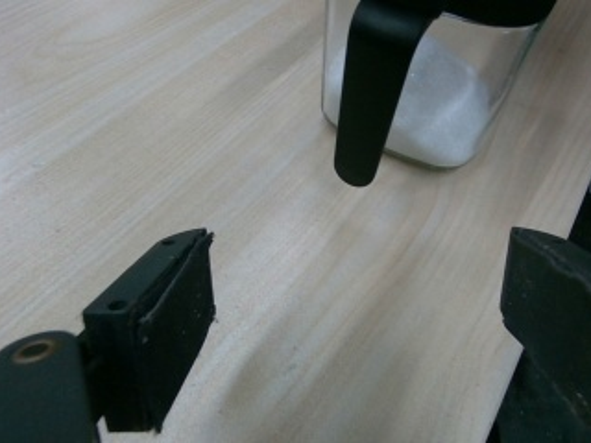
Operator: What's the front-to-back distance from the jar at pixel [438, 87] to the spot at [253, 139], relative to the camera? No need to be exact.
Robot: about 5 centimeters
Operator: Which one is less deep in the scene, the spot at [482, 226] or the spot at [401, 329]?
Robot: the spot at [401, 329]
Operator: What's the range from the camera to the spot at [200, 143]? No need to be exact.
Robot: about 18 centimeters
